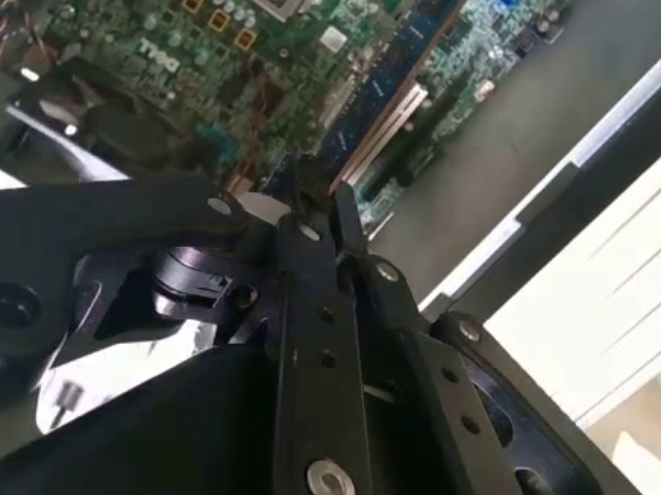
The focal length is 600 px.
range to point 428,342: 0.099 m
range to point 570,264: 0.259 m
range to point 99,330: 0.091 m
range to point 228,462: 0.070 m
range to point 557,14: 0.348 m
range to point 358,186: 0.404 m
